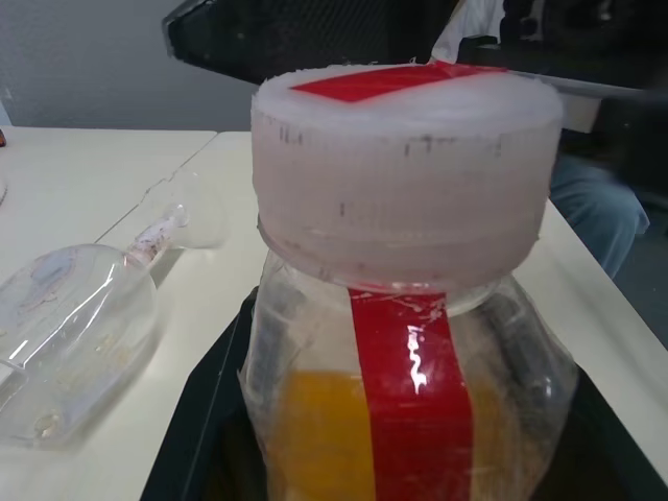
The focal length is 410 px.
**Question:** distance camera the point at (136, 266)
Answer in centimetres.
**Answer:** about 23.5 centimetres

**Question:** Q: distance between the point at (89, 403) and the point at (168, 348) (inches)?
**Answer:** about 1.8 inches

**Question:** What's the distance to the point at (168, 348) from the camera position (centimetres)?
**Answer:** about 23.4 centimetres

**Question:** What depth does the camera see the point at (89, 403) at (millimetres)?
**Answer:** about 201 millimetres

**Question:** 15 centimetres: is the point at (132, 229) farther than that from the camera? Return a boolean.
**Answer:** true

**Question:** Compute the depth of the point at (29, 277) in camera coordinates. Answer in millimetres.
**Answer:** about 224 millimetres

